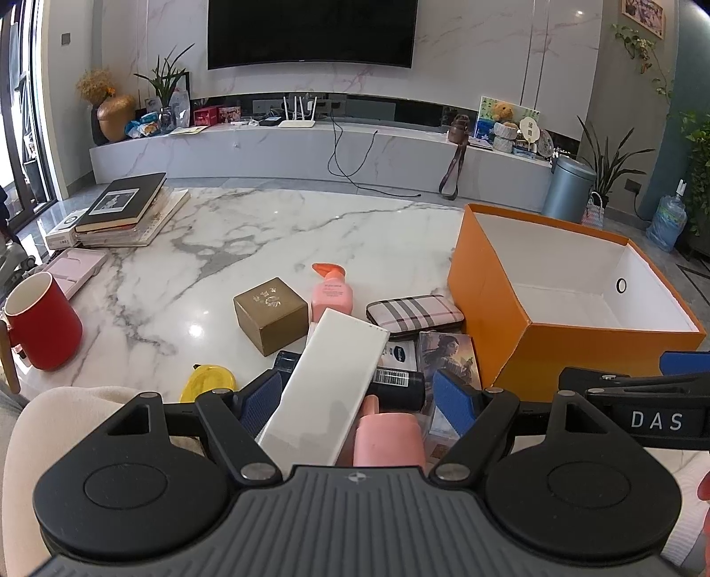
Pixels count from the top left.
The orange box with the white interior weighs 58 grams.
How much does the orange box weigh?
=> The orange box weighs 58 grams.
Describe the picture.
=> A black gripper marked DAS reaches over a marble table holding assorted items, including an orange box and a red mug, in a living room with a wall-mounted television.
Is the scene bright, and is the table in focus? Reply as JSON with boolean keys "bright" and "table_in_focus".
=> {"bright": true, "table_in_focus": true}
What is the distance between the camera and the white router @ (297, 124)? Reply in plain English.
=> The z-distance from the camera to the white router @ (297, 124) is 162cm.
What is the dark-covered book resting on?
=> The dark-covered book is resting on top of other books or magazines on the table.
Determine whether the marble console @ (275, 148) is located at a distance greater than 300cm from the camera.
=> no
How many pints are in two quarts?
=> There are four pints in two quarts.
